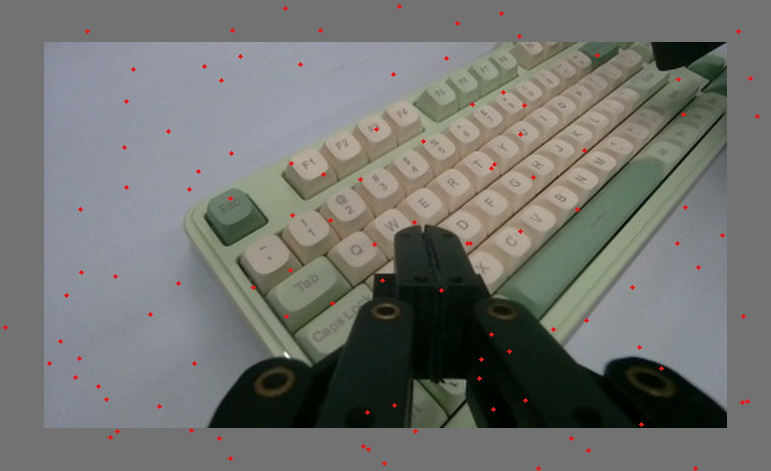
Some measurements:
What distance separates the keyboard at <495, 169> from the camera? 171 mm
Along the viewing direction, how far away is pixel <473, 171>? 167 mm
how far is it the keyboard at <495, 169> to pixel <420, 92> 66 mm
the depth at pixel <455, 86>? 195 mm
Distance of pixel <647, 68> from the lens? 231 mm
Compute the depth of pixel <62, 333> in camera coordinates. 147 mm
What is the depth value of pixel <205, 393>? 136 mm
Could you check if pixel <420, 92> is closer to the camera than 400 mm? yes
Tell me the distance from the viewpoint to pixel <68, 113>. 226 mm
